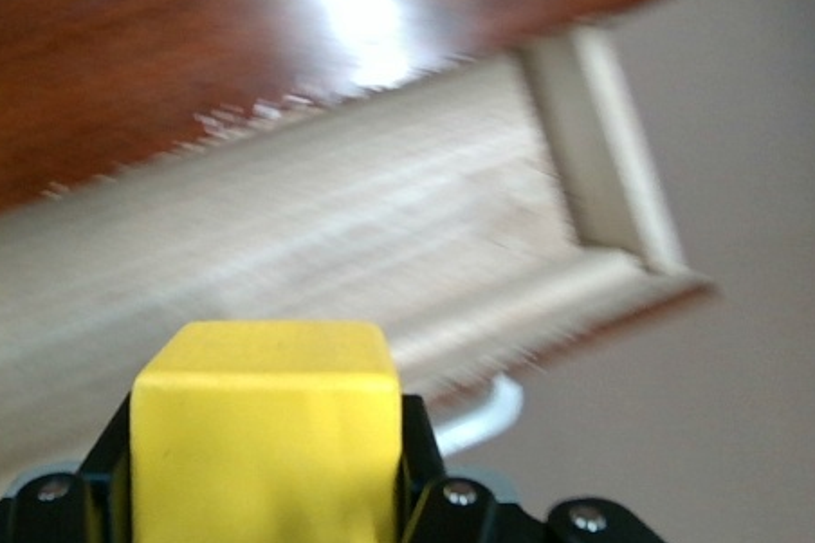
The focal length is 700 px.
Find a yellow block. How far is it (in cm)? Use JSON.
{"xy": [267, 423], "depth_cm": 12.9}
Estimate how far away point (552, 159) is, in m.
0.350
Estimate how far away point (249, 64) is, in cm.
23.8
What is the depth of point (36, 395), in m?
0.313
